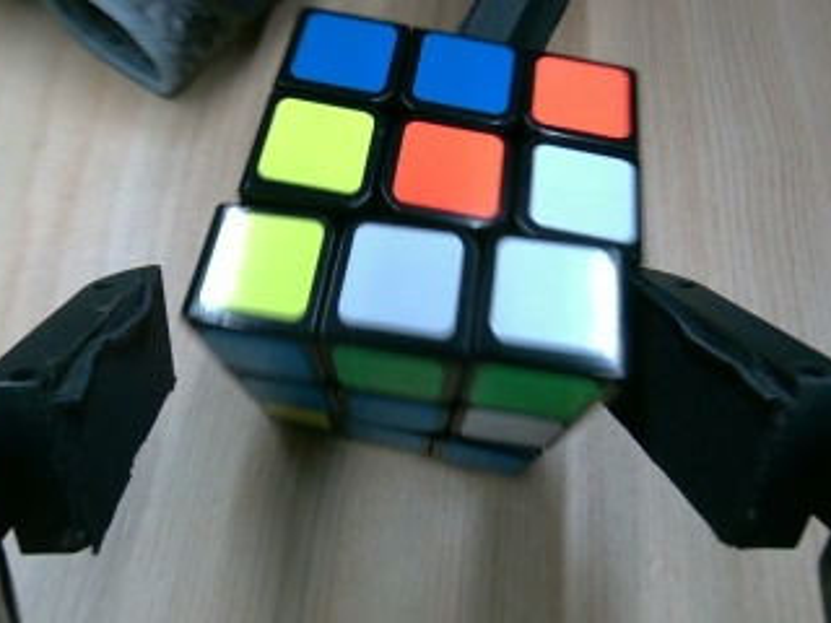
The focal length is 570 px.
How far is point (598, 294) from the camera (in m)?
0.067
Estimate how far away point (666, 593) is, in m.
0.108
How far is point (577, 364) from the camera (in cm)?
6.3
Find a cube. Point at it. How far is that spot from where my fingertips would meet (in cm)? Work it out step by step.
Where the fingertips would meet: pixel (398, 321), depth ≈ 11.2 cm
Cube: pixel (419, 260), depth ≈ 6.9 cm
Forward = object depth - fingertip depth = 6.9 - 11.2 = -4.3 cm
Right of the fingertips ≈ -0.1 cm
Down from the fingertips ≈ -0.8 cm
Distance = √(forward² + right² + down²) = √((-4.3)² + (-0.1)² + (-0.8)²) = 4.4 cm
